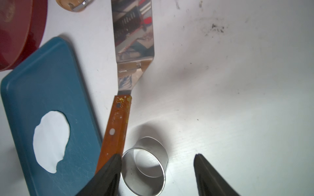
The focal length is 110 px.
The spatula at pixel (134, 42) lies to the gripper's left.
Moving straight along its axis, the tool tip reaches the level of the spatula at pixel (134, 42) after 14 cm.
